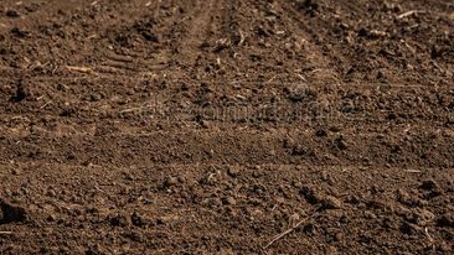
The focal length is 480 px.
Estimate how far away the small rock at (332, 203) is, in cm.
317.4
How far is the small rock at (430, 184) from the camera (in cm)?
340.0
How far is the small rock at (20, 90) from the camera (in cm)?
489.1
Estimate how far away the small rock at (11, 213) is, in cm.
303.3
